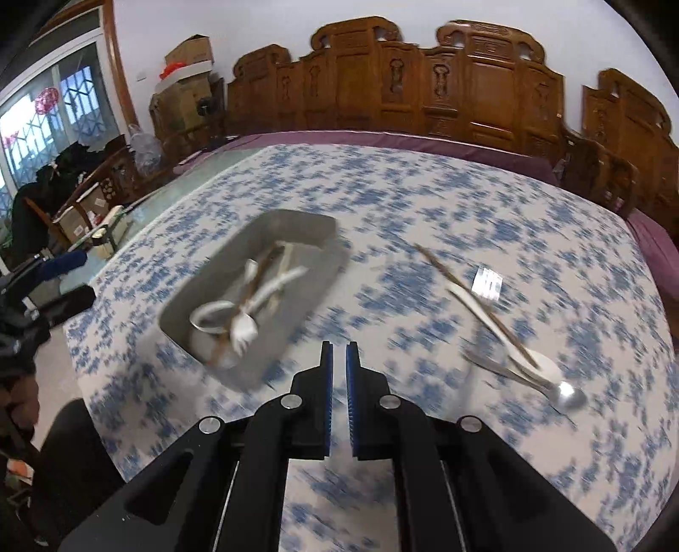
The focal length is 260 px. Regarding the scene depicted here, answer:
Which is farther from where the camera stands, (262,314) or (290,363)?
(262,314)

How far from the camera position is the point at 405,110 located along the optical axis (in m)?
1.016

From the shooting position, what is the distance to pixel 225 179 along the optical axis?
2.009 ft

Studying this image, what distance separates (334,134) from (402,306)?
46.91 inches

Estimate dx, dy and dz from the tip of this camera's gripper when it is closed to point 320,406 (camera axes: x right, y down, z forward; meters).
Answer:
(-0.007, 0.002, -0.051)

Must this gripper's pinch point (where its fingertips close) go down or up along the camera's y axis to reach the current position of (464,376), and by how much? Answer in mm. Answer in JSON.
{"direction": "down", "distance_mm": 42}

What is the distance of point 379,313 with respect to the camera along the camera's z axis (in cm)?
26.0

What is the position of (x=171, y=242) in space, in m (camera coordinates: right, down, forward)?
(-0.323, -0.085, 0.429)

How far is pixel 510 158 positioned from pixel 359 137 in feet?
2.215

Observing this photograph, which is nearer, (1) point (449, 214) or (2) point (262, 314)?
(2) point (262, 314)

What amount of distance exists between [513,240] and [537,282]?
84 mm

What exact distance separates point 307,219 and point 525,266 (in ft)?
0.948

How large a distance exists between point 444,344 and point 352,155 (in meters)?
0.526

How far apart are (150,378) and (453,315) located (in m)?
0.342

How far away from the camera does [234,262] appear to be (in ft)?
1.016

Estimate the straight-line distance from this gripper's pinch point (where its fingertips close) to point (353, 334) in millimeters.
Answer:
120

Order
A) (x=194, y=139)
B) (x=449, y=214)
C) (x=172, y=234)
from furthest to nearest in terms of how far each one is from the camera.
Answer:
1. (x=194, y=139)
2. (x=172, y=234)
3. (x=449, y=214)

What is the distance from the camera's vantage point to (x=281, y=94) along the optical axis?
1.279 metres

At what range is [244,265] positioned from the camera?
1.073 feet

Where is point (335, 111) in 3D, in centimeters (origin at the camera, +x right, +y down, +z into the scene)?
(-1.3, -95.0, 119.0)

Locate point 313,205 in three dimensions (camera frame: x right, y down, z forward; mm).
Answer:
(-41, -138, 428)

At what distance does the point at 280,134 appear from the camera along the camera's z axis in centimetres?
135.0

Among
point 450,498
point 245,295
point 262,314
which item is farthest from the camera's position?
point 245,295

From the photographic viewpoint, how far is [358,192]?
441 mm

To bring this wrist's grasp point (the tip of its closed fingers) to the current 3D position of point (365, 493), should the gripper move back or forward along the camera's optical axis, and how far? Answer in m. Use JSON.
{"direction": "forward", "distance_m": 0.019}

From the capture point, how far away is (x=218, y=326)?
0.814 ft

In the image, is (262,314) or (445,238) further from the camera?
(445,238)
